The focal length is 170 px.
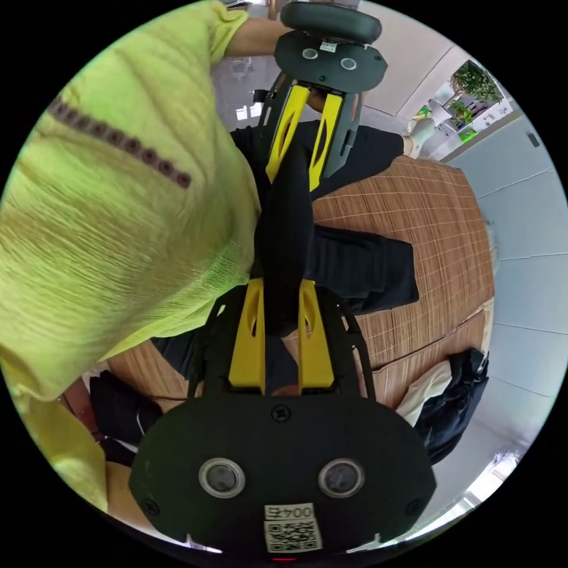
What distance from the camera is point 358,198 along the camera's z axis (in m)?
0.45

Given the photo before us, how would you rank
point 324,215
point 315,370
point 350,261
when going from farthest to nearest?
point 324,215 → point 350,261 → point 315,370

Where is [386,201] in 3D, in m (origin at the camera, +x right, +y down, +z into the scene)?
(0.341, -0.293, 0.454)

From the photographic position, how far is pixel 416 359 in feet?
1.54

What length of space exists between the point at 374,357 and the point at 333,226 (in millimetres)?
428

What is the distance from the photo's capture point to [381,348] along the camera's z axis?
18.25 inches

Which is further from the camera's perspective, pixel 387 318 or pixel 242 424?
pixel 387 318

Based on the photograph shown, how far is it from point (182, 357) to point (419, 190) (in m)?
0.92

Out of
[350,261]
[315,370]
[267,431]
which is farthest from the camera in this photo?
[350,261]

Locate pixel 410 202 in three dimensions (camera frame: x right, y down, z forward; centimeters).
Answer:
(46.3, -31.6, 45.9)

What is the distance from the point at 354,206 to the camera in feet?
1.47

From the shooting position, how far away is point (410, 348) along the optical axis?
469 mm

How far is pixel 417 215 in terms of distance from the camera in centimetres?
46.2

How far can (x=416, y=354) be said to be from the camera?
469 mm

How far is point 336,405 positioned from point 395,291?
1.464 ft

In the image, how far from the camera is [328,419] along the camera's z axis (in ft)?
0.14

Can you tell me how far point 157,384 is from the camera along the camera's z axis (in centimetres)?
42.2

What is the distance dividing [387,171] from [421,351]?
67.8 cm

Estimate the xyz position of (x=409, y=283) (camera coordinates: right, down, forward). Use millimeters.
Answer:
(360, -13, 402)

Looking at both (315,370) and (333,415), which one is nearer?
(333,415)

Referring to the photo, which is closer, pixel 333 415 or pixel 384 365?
pixel 333 415

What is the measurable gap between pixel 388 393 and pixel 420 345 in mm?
214

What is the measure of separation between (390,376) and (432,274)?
400 mm
